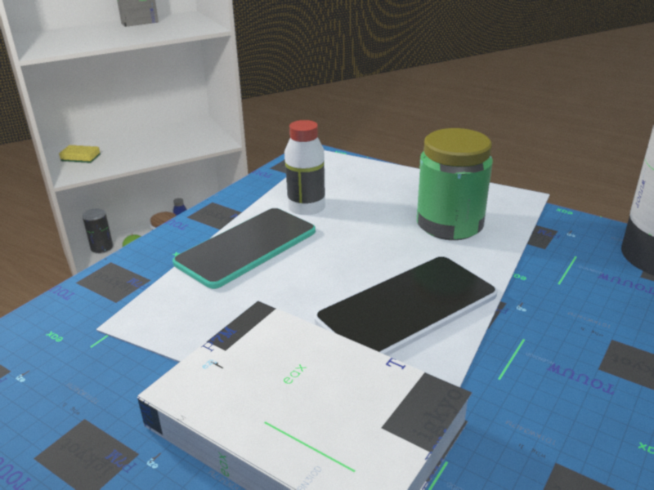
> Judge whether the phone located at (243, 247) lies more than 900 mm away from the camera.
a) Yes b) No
b
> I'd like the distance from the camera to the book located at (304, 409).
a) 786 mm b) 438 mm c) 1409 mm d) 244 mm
b
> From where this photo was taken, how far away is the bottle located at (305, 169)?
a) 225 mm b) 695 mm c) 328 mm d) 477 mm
b
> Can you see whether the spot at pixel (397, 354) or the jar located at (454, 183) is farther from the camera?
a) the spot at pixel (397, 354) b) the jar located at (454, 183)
b
